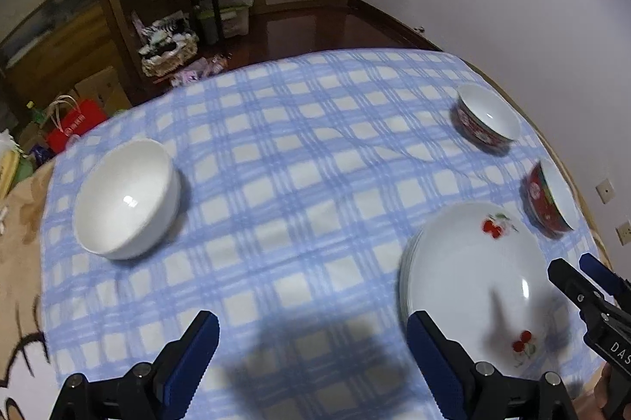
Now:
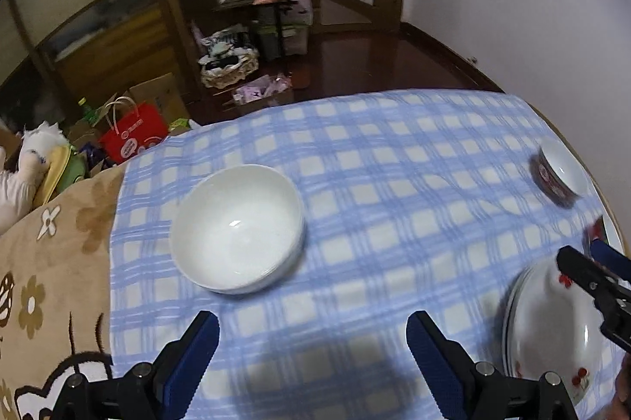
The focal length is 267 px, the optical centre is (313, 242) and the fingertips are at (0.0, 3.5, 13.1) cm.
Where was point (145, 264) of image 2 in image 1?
[65, 244]
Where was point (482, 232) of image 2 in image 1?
[374, 178]
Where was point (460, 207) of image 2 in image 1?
[349, 155]
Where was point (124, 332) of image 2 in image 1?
[50, 308]
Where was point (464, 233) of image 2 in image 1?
[350, 180]
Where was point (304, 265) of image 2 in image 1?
[185, 227]
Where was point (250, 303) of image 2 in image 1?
[140, 267]
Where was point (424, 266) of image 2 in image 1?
[298, 218]
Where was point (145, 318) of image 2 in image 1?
[64, 293]
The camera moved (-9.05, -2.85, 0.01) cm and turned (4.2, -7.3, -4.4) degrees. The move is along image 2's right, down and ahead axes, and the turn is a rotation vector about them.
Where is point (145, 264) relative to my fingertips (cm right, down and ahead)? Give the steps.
Match in image 1: (65, 244)
Lens distortion: too large to triangulate
Estimated depth ≈ 27.1 cm
Right of the camera ≈ -20.0 cm
Down from the camera ≈ 2.7 cm
From the fingertips = (right, down, depth) - fingertips = (-20.0, 2.7, 27.1) - (0.0, 3.5, 13.1) = (-20.0, -0.8, 14.0) cm
Between the fingers? no
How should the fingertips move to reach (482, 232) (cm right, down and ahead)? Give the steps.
Match in image 1: (374, 178)
Lens distortion: too large to triangulate
Estimated depth ≈ 25.9 cm
Right of the camera ≈ 19.1 cm
Down from the camera ≈ -1.1 cm
From the fingertips = (right, down, depth) - fingertips = (19.1, -1.1, 25.9) - (0.0, 3.5, 13.1) = (19.1, -4.6, 12.8) cm
Between the fingers? no
